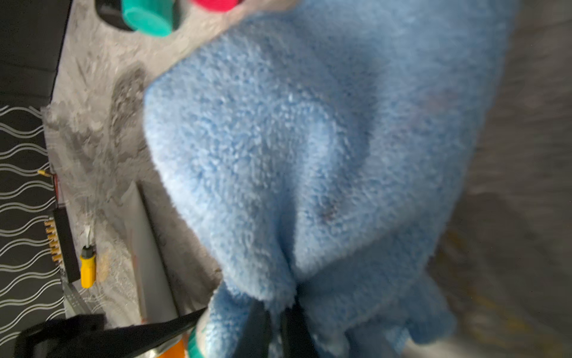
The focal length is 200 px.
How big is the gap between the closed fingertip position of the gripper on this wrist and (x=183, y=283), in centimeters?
13.7

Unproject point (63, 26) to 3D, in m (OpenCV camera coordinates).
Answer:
(-0.291, -0.188, 0.269)

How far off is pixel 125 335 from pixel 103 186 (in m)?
0.227

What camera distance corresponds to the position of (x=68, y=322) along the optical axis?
5.36 inches

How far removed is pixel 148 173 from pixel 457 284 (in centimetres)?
23.6

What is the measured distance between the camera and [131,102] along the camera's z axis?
19.9 cm

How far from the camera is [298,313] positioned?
7.3cm

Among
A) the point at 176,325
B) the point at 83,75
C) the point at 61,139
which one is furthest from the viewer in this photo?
the point at 61,139

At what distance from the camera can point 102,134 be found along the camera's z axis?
0.257 m

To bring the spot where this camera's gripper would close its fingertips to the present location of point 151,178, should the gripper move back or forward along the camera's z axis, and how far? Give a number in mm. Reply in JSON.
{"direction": "forward", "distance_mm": 102}

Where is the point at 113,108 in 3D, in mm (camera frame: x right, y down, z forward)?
(-186, -71, 225)

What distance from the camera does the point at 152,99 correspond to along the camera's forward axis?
0.209 feet

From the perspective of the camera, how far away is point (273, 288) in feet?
0.253

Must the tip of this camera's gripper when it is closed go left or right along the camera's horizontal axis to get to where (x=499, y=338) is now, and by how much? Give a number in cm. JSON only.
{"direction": "right", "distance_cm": 7.8}

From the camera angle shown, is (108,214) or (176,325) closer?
(176,325)

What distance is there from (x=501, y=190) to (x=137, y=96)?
0.835 feet

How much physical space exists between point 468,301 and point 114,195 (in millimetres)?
339

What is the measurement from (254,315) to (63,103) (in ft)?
1.556

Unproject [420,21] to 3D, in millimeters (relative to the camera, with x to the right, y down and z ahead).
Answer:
(40, -40, 55)

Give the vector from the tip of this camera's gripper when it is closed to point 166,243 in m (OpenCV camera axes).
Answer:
(-0.112, 0.011, 0.102)

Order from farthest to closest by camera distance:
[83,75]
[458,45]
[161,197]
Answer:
[83,75] > [161,197] > [458,45]

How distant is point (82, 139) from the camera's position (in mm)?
305

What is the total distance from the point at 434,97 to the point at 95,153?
1.233ft

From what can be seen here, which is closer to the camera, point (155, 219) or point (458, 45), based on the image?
point (458, 45)

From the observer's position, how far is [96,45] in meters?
0.228

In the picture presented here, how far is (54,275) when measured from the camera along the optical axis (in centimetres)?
52.7

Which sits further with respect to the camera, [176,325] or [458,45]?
[176,325]
